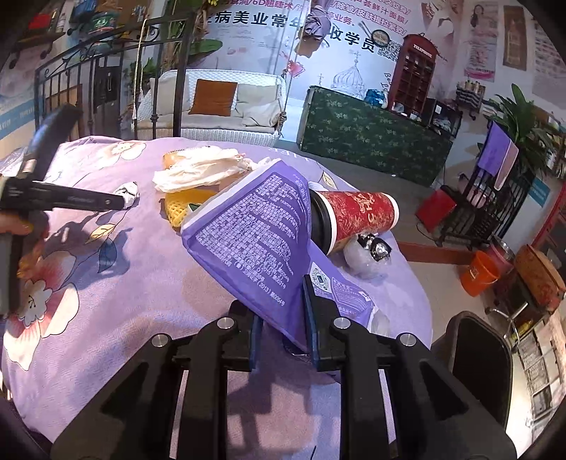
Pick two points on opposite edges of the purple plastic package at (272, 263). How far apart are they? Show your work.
Real size ≈ 7.5 cm
Endpoints: (231, 186), (303, 320)
Size in pixels = sqrt((303 - 231)^2 + (320 - 186)^2) = 152 px
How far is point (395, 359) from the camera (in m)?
0.062
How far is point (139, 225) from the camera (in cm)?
24.7
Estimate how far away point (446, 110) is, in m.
1.906
